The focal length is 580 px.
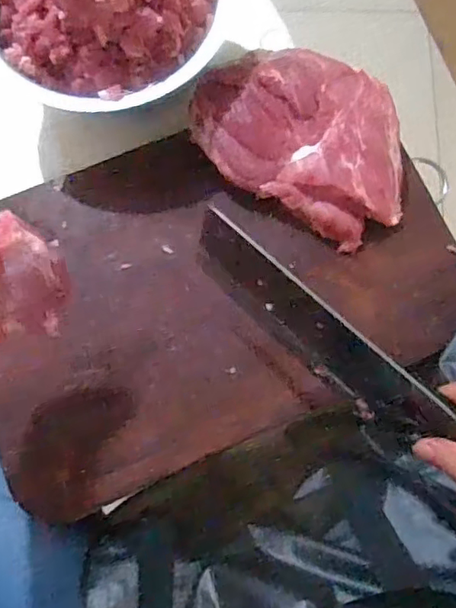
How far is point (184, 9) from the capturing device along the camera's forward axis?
54.9 cm

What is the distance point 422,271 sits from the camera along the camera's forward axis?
23.23 inches

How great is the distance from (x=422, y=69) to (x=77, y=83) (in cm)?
81.8

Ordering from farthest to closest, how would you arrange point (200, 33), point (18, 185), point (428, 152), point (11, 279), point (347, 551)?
point (428, 152) → point (18, 185) → point (200, 33) → point (347, 551) → point (11, 279)

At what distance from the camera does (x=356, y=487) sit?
544 millimetres

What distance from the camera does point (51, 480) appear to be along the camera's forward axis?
1.897 feet

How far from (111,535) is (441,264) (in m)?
0.406

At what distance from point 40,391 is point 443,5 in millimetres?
1100

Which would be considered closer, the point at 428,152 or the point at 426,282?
the point at 426,282

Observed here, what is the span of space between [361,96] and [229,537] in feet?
1.454

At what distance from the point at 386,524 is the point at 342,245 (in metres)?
0.259

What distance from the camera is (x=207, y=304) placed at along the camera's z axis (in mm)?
592

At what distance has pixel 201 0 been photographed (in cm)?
57.4

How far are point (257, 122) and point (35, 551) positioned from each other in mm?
452

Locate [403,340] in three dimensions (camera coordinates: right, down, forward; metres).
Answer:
(0.174, 0.035, 0.581)

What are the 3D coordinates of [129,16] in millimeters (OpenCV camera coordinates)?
(-92, -267, 519)

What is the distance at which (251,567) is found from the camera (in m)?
0.519

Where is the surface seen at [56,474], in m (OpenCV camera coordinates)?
(-0.160, 0.157, 0.579)

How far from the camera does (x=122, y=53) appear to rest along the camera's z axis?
53.9cm

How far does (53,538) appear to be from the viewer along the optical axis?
570 mm

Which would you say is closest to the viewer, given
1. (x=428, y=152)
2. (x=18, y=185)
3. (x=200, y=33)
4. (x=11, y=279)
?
(x=11, y=279)

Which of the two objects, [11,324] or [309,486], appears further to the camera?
[309,486]

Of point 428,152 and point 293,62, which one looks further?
point 428,152
